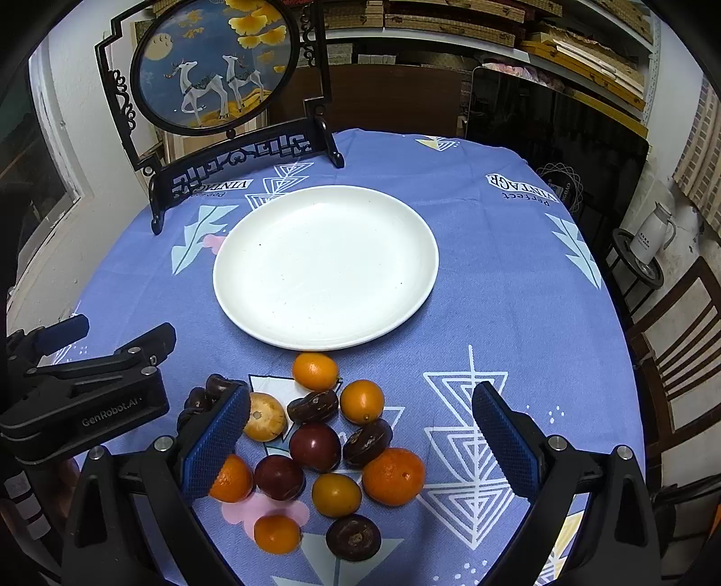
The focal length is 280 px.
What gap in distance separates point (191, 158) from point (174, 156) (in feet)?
3.600

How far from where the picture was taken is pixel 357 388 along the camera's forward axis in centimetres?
21.0

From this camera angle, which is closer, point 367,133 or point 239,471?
point 239,471

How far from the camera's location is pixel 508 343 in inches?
10.20

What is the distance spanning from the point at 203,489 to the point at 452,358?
23.6 centimetres

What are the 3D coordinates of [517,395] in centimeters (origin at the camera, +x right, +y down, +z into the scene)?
(14.9, 8.5, 22.7)

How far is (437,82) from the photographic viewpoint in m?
0.815

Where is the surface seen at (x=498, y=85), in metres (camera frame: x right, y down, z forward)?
(1.191, -1.930, 1.620)

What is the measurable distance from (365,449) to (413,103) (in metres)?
1.205

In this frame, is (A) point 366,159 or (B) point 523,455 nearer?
(B) point 523,455

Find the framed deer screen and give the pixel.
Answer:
(212,67)

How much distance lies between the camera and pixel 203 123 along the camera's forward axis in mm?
358

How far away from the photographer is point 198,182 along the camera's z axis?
0.442 metres

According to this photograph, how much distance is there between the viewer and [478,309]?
0.933 feet

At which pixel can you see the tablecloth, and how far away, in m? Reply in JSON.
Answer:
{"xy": [495, 293], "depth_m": 0.295}

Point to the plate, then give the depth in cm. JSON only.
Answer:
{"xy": [324, 268], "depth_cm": 31.6}

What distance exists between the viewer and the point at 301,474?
179 mm

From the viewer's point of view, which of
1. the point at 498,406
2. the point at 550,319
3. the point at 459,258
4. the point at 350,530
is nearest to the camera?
the point at 498,406

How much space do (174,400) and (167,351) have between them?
151mm

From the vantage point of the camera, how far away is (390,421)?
8.80 inches
